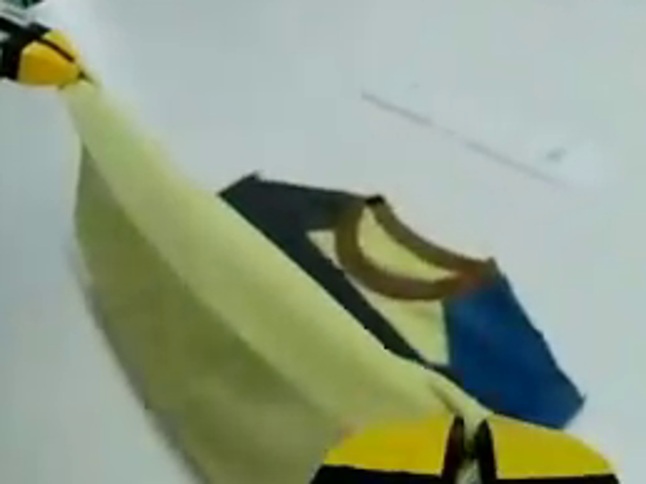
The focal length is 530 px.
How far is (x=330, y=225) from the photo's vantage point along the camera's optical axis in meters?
0.35

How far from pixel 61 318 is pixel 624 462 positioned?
369 mm

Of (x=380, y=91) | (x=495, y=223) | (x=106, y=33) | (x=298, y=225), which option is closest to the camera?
(x=495, y=223)

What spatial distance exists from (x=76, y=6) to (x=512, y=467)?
1490mm

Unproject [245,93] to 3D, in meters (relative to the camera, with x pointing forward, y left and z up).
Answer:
(0.542, 0.086, 0.153)

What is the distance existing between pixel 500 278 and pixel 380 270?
0.07 m

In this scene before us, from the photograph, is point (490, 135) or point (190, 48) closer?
point (490, 135)

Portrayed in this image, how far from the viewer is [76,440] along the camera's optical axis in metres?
0.28

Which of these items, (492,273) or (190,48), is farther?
(190,48)

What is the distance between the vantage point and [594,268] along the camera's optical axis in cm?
27.5

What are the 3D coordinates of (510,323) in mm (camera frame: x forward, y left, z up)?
(262, -95, -44)

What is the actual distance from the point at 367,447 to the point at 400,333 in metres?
0.18

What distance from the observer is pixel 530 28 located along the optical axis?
511 millimetres

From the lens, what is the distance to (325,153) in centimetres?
42.3

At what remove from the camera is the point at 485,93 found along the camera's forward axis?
0.43 m

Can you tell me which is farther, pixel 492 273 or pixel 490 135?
pixel 490 135

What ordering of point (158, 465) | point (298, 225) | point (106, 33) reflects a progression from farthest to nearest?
point (106, 33) → point (298, 225) → point (158, 465)

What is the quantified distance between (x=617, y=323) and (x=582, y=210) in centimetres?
9.0

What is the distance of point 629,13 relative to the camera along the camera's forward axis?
1.623ft

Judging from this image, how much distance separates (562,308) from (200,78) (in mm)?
493

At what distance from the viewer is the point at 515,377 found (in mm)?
238

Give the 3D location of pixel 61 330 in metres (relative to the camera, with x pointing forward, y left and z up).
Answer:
(0.353, 0.195, -0.069)

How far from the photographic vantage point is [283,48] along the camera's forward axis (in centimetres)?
61.1
